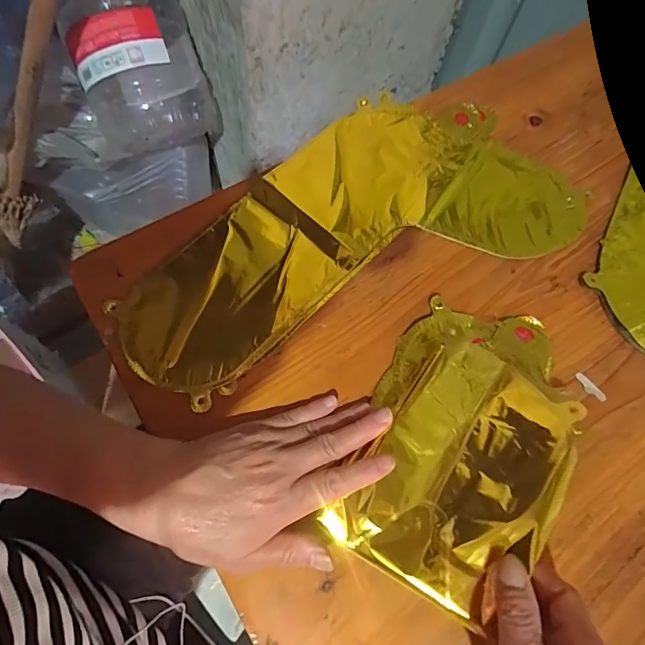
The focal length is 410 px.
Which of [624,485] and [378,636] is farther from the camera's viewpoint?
[624,485]

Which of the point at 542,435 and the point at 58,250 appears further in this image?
the point at 58,250

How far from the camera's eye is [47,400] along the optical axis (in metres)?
0.298

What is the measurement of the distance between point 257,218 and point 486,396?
9.79 inches

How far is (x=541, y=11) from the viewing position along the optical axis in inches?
30.07

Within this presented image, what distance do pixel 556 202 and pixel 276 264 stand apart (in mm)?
287

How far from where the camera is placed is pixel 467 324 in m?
0.343

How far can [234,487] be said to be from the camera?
25.0 centimetres

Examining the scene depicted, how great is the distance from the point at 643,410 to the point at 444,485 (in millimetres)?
186

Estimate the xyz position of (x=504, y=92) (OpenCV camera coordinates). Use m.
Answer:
(0.204, -0.258, 0.456)

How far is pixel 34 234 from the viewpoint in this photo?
49.95 inches

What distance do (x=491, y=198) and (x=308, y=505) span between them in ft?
1.077

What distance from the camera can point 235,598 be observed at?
10.50 inches

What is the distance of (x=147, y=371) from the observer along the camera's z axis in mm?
314

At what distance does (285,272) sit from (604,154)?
37.0cm

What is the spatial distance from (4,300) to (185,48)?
71.9 centimetres

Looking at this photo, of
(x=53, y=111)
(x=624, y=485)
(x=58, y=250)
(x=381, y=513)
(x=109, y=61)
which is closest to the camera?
(x=381, y=513)

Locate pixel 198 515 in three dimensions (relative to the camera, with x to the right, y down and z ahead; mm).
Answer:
(-74, 115, 243)

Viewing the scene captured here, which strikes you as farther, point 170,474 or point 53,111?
point 53,111

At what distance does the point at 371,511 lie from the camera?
0.280m

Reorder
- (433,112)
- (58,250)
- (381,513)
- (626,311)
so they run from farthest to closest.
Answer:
(58,250), (433,112), (626,311), (381,513)

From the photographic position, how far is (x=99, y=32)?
2.242ft

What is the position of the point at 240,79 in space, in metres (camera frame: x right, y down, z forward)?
(-0.145, -0.429, 0.716)
